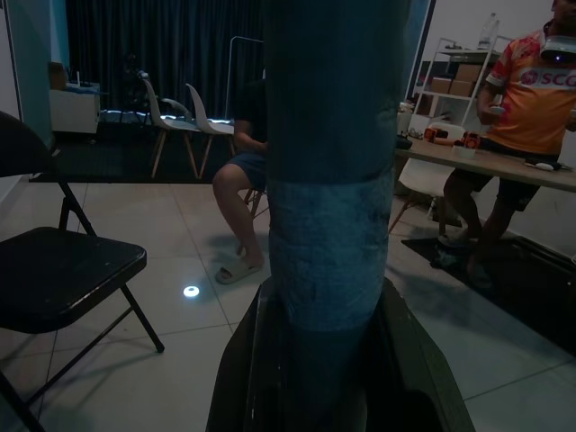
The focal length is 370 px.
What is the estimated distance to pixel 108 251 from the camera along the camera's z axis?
0.938 metres

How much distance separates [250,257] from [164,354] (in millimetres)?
593

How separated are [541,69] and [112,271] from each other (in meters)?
1.777

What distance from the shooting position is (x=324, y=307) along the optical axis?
0.237ft

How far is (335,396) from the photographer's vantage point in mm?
80

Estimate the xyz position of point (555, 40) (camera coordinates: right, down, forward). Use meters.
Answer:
(1.081, -0.702, 1.491)

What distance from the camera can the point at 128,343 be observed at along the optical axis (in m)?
1.141

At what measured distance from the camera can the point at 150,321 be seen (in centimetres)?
125.2

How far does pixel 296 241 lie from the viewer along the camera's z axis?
0.260ft

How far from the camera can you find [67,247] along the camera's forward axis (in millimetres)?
934

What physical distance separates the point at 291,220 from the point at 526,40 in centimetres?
195.0

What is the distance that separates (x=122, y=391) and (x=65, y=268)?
1.242 ft

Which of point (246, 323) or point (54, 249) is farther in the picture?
point (54, 249)

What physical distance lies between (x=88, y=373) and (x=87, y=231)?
1.294 ft

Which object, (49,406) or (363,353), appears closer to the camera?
(363,353)

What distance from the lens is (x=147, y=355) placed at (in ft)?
3.641

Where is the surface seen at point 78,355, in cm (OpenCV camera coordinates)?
(-52.8, 35.7, 92.6)

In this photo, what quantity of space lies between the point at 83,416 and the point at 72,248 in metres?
0.413

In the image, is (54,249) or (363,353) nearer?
(363,353)

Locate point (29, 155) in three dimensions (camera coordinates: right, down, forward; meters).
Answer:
(-0.689, -0.157, 0.975)

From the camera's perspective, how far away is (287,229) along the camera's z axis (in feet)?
0.252
